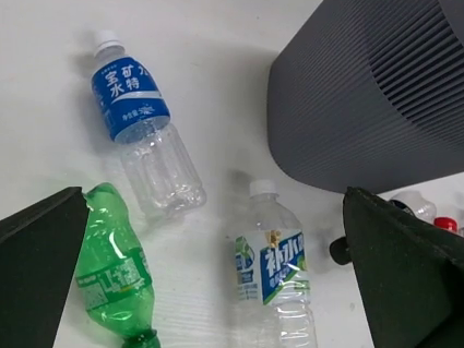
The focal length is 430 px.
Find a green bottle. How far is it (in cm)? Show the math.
Location: (114, 279)
Opposite edges: (79, 288), (147, 265)
Apparent span = sqrt((147 - 79)^2 + (288 - 265)^2) = 72 px
Actual span ≈ 5.8 cm
Depth = focal length * actual span / apparent span = 430 * 5.8 / 72 = 34.6 cm
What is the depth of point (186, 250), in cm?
44.2
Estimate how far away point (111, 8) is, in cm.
50.7
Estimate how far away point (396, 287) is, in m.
0.10
